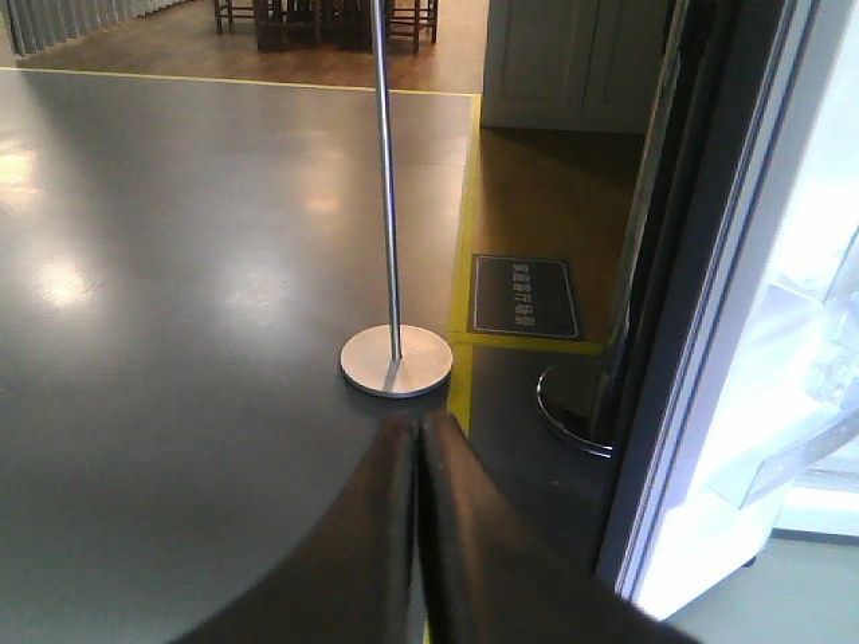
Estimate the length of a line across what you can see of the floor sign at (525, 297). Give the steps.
Real size ~ 28.0 cm
Endpoints: (472, 294), (571, 300)
Size in the image = sqrt((571 - 472)**2 + (300 - 294)**2) = 99 px
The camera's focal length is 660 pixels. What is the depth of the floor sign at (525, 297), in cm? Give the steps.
Depth = focal length * real size / size in the image = 660 * 28.0 / 99 = 186.7 cm
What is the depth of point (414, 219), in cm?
235.3
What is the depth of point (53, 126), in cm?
315.8
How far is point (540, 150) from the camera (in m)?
2.971
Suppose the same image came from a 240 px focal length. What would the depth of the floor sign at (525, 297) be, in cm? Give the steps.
Depth = focal length * real size / size in the image = 240 * 28.0 / 99 = 67.9 cm
